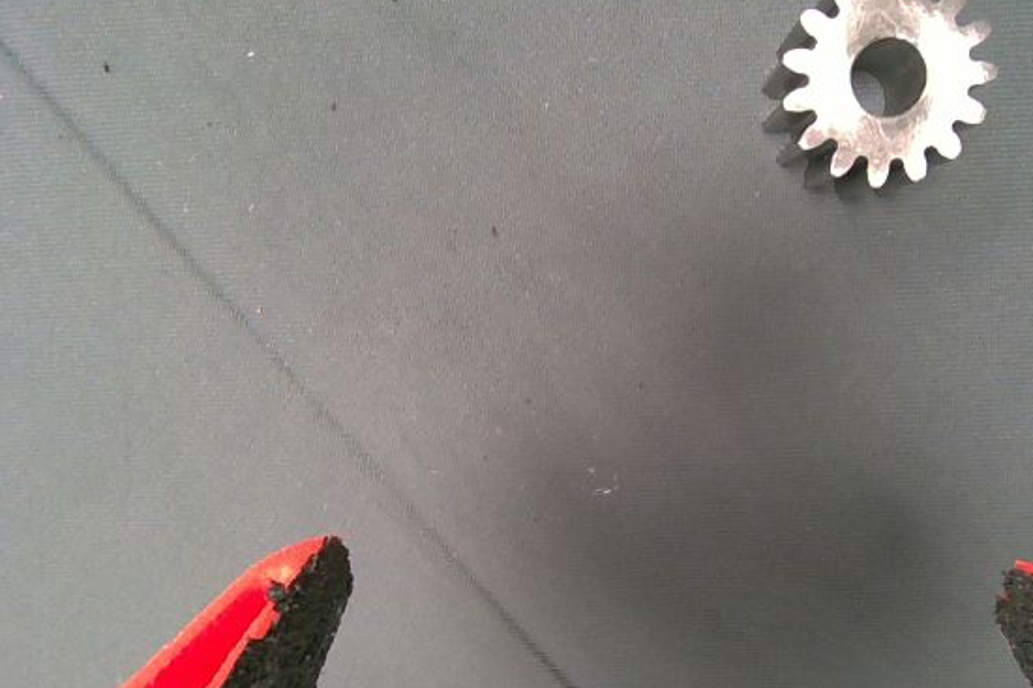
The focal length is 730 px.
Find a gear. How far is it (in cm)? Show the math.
Position in the image: (872, 29)
Edges: (802, 14), (957, 122)
Size in pixels = √((957 − 802)² + (122 − 14)²) = 189 px
Real size ≈ 3.8 cm
Distance = focal length × real size ÷ size in pixels = 730 × 3.8 ÷ 189 = 14.7 cm
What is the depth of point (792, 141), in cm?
16.2
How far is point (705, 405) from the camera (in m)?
0.182
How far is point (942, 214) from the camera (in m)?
0.171
